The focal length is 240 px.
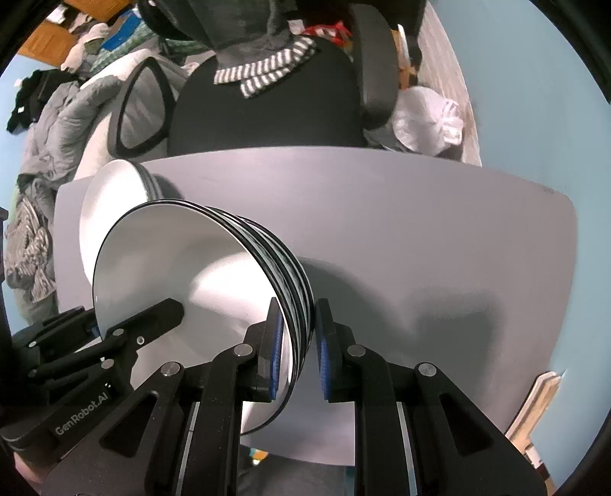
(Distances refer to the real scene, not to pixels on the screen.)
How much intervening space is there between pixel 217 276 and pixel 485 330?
0.255 m

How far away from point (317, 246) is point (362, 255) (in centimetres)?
4.1

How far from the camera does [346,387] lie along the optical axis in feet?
0.214

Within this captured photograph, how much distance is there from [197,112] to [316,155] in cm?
45.2

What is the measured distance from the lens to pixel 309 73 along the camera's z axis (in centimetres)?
41.2

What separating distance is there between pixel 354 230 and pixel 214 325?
5.42 inches

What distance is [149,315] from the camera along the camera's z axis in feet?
0.365

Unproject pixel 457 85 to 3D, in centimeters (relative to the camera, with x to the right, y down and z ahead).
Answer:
(44.9, -45.4, 42.1)

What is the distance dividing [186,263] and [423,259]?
0.620 ft

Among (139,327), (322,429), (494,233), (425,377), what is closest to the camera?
(425,377)

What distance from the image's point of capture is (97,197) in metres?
0.230

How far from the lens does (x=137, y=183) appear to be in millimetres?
192

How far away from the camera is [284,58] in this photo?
389mm

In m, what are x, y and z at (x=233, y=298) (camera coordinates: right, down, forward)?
(-0.037, 0.030, 0.134)

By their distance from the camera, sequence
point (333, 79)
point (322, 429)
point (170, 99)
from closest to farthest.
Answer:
point (322, 429) → point (333, 79) → point (170, 99)

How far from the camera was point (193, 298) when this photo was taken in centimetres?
13.7

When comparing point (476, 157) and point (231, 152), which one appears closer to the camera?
point (231, 152)

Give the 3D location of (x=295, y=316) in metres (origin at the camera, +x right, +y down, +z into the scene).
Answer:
(0.000, 0.029, 0.096)

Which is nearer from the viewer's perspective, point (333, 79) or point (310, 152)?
point (310, 152)

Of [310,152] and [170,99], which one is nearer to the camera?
[310,152]

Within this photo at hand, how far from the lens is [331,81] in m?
0.404

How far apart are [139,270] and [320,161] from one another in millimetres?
172

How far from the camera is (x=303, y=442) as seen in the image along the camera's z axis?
22.7cm
